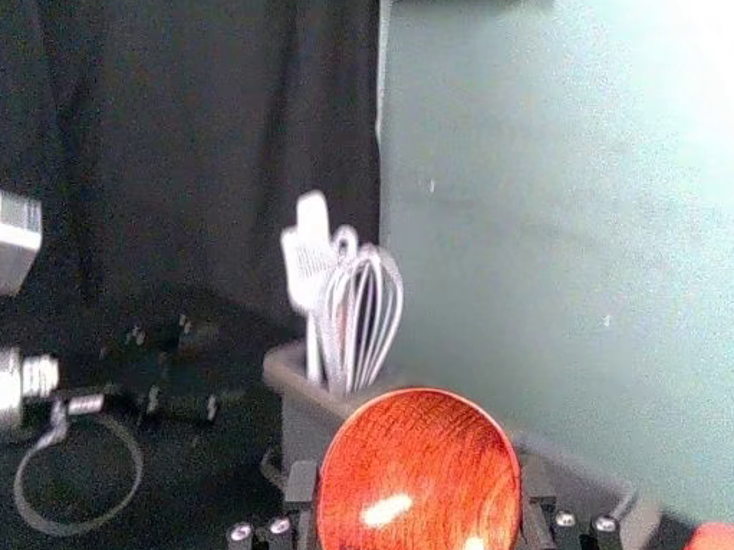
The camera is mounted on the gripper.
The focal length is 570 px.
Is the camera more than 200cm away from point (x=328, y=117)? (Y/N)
N
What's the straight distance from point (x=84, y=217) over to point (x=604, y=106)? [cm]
71.8cm
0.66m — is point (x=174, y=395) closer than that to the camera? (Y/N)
Y
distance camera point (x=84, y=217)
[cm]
79.1cm
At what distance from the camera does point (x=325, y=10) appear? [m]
0.873m
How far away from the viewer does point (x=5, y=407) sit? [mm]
376mm
